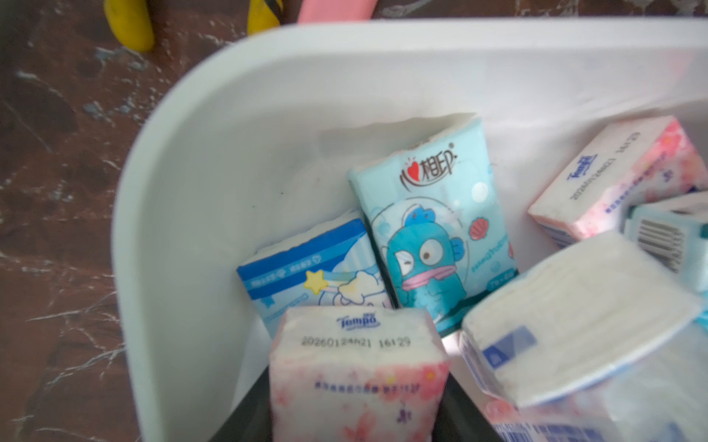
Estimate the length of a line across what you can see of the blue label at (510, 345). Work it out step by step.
Physical span ~ 1.4 cm
Edge pixels: (487, 361), (531, 333)
Span in pixels = sqrt((531 - 487)**2 + (361 - 333)**2) = 52 px
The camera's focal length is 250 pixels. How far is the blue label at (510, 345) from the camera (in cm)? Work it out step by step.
Depth = focal length * physical span / span in pixels = 250 * 1.4 / 52 = 6.7 cm
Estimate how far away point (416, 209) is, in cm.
8.9
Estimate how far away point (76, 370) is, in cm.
12.5
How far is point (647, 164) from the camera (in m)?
0.094
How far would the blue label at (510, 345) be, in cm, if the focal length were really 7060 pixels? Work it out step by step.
Depth = focal length * physical span / span in pixels = 7060 * 1.4 / 52 = 190.1 cm
